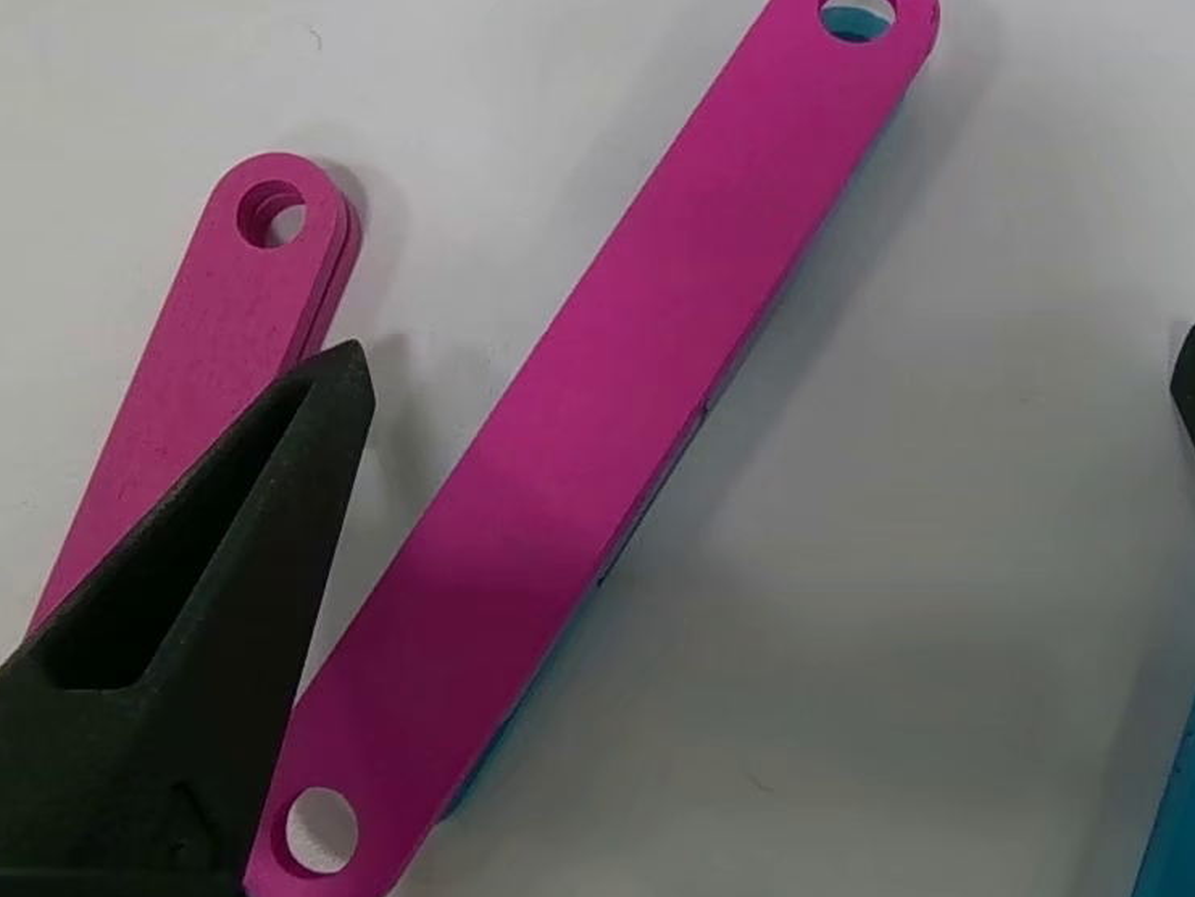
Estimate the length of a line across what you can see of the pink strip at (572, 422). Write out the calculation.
True size ≈ 2.1 cm
Opposite edges: (512, 382), (662, 483)
Apparent size = √((662 − 512)² + (483 − 382)²) = 181 px
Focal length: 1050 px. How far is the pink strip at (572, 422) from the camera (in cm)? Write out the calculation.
Distance = focal length × true size ÷ apparent size = 1050 × 2.1 ÷ 181 = 12.2 cm
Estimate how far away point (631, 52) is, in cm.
14.1
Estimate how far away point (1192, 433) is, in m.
0.12
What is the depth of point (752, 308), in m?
0.12
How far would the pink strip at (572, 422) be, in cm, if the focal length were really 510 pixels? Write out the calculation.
Distance = focal length × true size ÷ apparent size = 510 × 2.1 ÷ 181 = 5.9 cm
